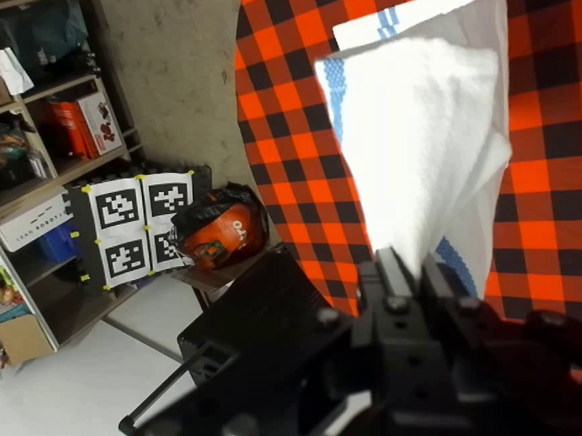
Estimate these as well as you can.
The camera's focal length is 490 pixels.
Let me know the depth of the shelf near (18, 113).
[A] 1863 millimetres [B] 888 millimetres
A
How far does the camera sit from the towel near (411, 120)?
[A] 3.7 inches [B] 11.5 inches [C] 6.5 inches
C
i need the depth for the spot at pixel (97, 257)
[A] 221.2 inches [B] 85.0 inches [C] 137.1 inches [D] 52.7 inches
B
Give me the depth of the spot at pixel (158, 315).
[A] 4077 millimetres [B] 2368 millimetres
B
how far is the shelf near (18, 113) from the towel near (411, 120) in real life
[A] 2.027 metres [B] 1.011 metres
A
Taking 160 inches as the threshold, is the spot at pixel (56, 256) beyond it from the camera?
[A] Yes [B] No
B
